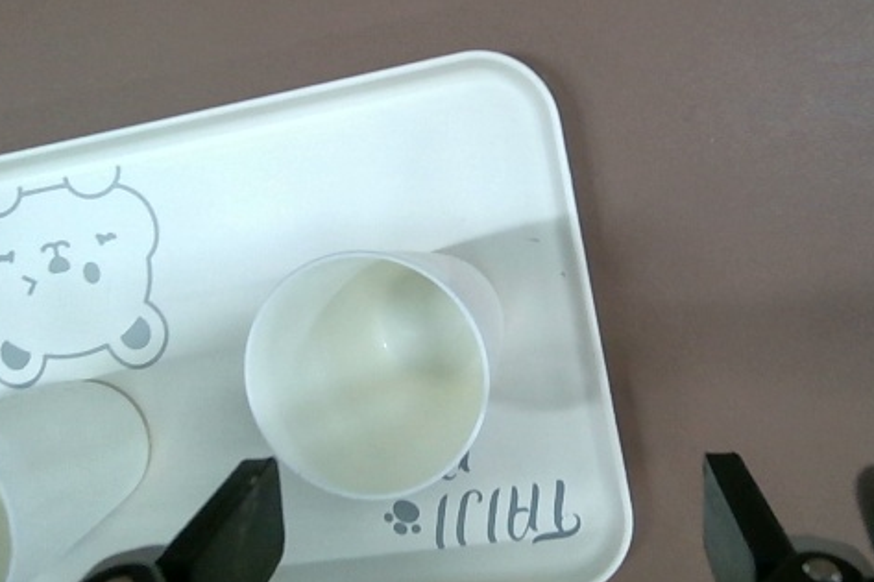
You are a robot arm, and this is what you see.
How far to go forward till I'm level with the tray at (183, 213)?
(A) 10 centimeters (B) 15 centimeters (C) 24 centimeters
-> B
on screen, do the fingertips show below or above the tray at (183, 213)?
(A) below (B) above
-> A
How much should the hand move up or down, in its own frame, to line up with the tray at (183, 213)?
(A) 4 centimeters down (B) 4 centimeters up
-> B
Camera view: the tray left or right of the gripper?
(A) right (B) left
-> B
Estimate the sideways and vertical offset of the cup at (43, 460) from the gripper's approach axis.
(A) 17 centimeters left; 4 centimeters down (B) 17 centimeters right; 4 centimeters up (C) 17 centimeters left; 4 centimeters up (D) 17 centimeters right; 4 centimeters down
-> A
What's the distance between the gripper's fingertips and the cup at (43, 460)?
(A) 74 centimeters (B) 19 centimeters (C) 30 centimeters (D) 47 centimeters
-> B
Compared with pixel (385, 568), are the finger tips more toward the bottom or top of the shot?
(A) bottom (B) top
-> B
